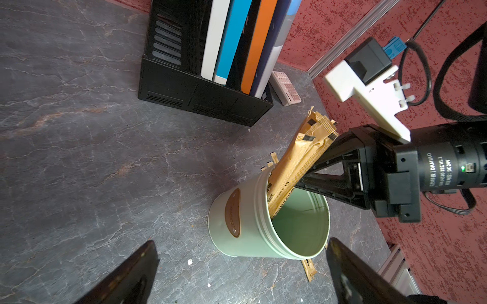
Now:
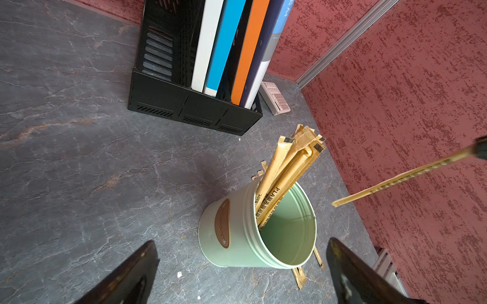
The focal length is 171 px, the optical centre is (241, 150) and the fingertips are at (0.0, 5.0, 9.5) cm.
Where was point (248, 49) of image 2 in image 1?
[259, 35]
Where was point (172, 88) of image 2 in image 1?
[182, 76]
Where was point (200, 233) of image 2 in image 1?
[210, 222]
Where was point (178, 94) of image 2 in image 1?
[188, 82]
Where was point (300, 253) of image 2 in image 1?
[312, 244]
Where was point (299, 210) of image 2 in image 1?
[312, 202]
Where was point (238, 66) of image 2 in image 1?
[249, 54]
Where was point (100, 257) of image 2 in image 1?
[114, 242]
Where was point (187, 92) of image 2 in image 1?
[196, 80]
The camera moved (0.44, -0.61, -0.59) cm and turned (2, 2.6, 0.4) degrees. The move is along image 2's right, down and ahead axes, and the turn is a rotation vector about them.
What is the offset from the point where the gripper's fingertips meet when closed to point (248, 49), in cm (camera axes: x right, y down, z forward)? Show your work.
Match in image 1: (259, 35)
Lens distortion: small
With the camera's turn undone = (259, 35) rotated by (-2, -2.6, -0.4) degrees = (250, 44)
Disparity in y = 44 − 49 = -5 px, too small to triangulate
Estimated depth ≈ 26.8 cm
Right of the camera ≈ 1.0 cm
Down from the camera ≈ -14.9 cm
Offset = (right, down, depth) − fingertips = (1.0, -14.9, 26.8) − (0.0, 5.0, 9.5) = (1.0, -19.9, 17.3) cm
Between the fingers? no
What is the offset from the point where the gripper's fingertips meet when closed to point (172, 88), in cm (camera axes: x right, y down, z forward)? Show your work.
Match in image 1: (182, 76)
Lens distortion: small
With the camera's turn undone = (182, 76) rotated by (-2, -2.6, -0.4) degrees = (174, 82)
Disparity in y = 82 − 88 = -6 px, too small to triangulate
Estimated depth ≈ 28.2 cm
Right of the camera ≈ -11.4 cm
Down from the camera ≈ -9.6 cm
Offset = (right, down, depth) − fingertips = (-11.4, -9.6, 28.2) − (0.0, 5.0, 9.5) = (-11.4, -14.6, 18.7) cm
Between the fingers? no
